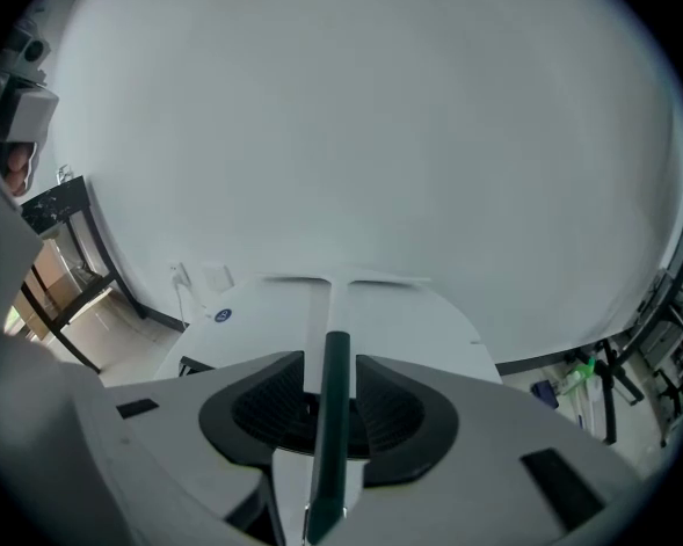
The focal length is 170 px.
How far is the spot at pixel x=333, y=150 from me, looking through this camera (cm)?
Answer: 23.5 cm
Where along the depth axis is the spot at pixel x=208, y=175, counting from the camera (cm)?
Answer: 27.6 cm
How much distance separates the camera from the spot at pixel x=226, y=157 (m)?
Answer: 0.255 m
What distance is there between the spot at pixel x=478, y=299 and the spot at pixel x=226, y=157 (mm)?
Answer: 599 mm
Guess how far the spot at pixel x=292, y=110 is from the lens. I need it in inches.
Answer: 8.1 in
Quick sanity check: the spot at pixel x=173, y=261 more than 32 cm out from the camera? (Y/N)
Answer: Y
